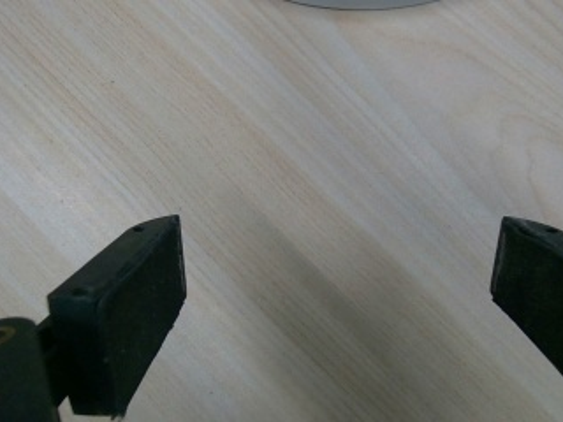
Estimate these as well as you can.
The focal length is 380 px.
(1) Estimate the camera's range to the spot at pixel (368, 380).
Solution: Measured from the camera, the spot at pixel (368, 380) is 0.128 meters away.
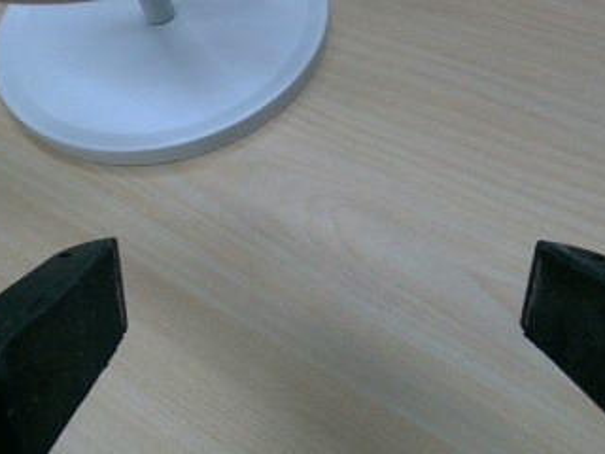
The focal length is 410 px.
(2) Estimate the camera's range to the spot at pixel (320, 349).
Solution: Measured from the camera, the spot at pixel (320, 349) is 0.173 meters away.
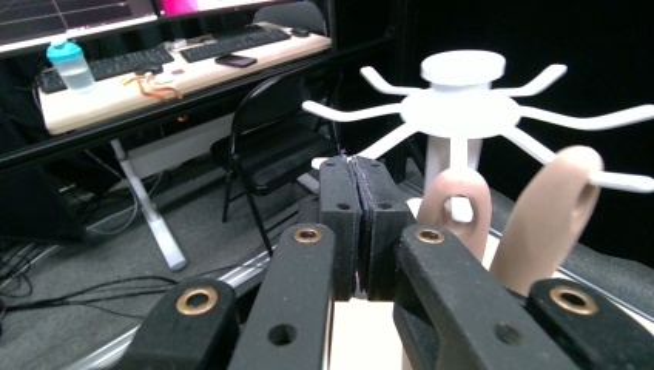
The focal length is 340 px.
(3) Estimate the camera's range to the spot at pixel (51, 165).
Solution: Measured from the camera, the spot at pixel (51, 165) is 1.692 meters away.
